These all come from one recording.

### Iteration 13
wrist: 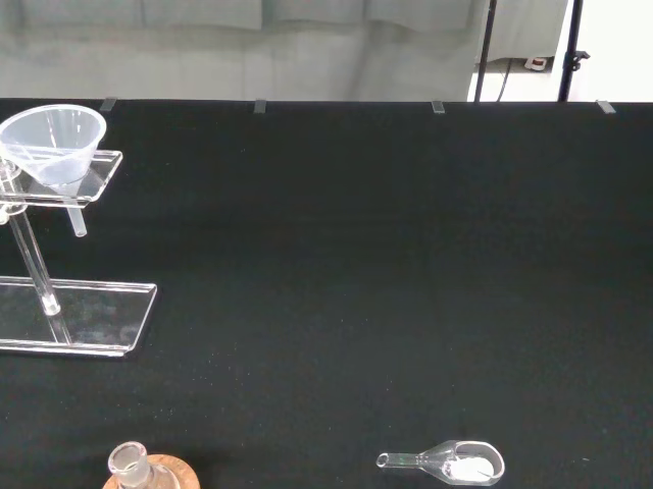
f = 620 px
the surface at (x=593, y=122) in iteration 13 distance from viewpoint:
102 cm

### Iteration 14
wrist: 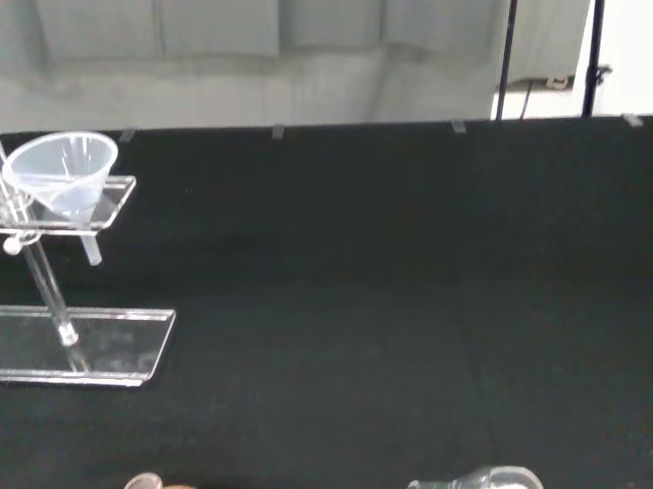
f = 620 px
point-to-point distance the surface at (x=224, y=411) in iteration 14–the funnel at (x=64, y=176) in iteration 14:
25 cm

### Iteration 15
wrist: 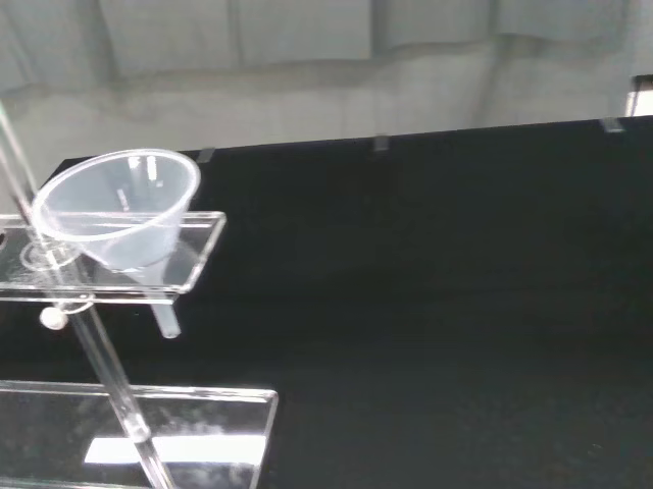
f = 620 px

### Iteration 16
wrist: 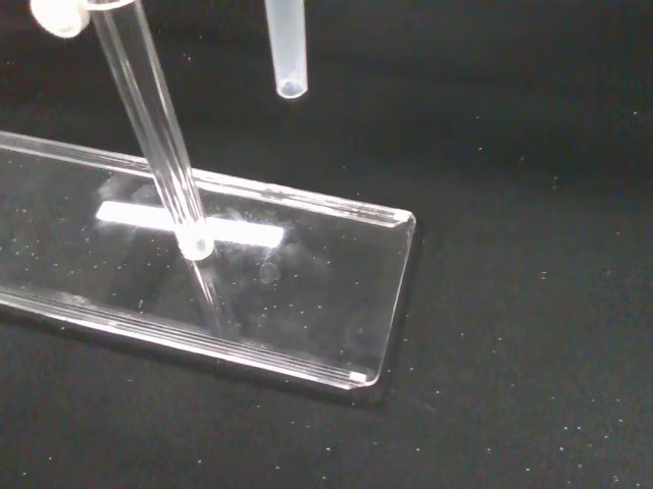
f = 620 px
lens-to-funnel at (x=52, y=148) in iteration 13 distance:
55 cm
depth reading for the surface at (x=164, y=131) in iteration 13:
96 cm
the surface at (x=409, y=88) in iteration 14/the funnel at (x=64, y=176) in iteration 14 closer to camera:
The funnel at (x=64, y=176) in iteration 14
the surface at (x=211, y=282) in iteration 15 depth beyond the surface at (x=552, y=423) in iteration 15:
17 cm
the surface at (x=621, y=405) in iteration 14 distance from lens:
58 cm
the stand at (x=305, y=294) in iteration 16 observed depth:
28 cm
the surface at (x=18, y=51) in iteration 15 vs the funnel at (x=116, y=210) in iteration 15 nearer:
The funnel at (x=116, y=210) in iteration 15
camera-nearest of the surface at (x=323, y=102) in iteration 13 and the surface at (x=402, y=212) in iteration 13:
The surface at (x=402, y=212) in iteration 13
